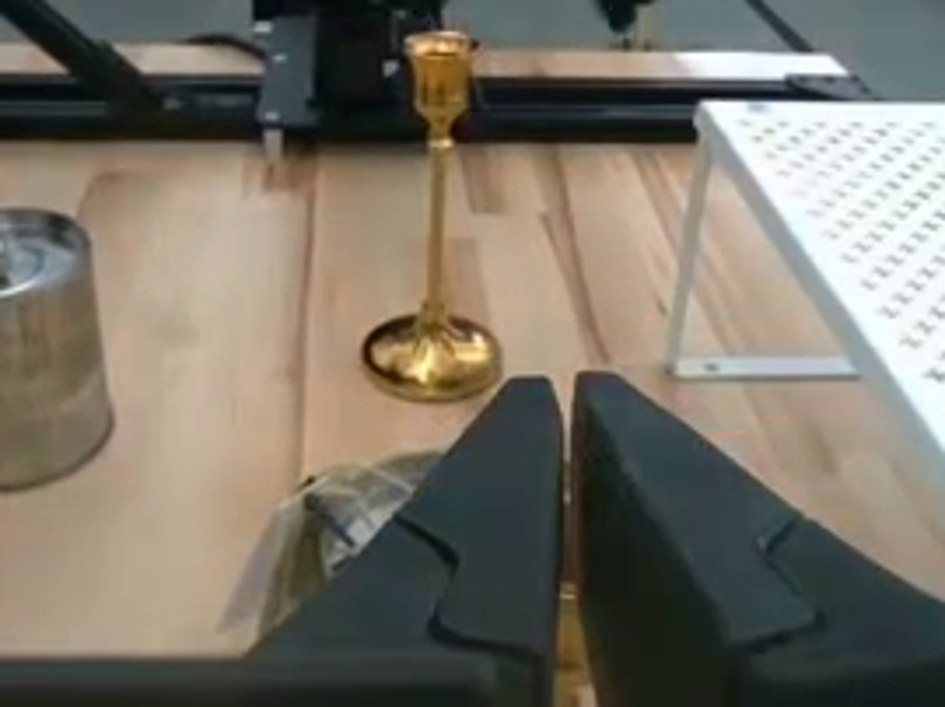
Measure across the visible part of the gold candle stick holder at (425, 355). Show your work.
Physical size ≈ 16.6 cm
Edges: (430, 33), (430, 400)
Apparent size = 400 - 33 = 367 px
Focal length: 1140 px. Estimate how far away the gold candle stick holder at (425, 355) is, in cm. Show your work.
Distance = focal length * physical size / apparent size = 1140 * 16.6 / 367 = 51.6 cm
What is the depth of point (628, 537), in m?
0.081
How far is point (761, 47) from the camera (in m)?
3.481
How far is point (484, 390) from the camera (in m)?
0.532
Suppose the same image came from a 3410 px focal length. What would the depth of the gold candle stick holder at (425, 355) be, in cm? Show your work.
Distance = focal length * physical size / apparent size = 3410 * 16.6 / 367 = 154.2 cm
